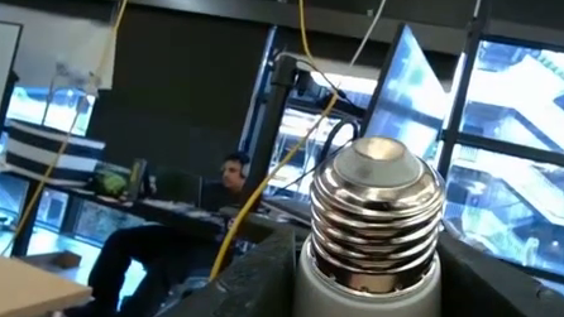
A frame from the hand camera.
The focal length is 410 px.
[request] What's the range from the camera to pixel column 235, row 82 (m)?
[reply] 3.21 m
[request] Give me the range from the camera to pixel column 257, row 24. I need it in m.
[reply] 3.24 m
[request] Of the two, pixel column 122, row 302 and pixel column 135, row 35, which one is farther back?
[reply] Pixel column 135, row 35
[request] Depth of pixel column 439, row 41 from the viewer (m)?
[reply] 2.96 m
[request] Looking at this photo, what's the depth of pixel column 235, row 140 (m)?
[reply] 3.12 m
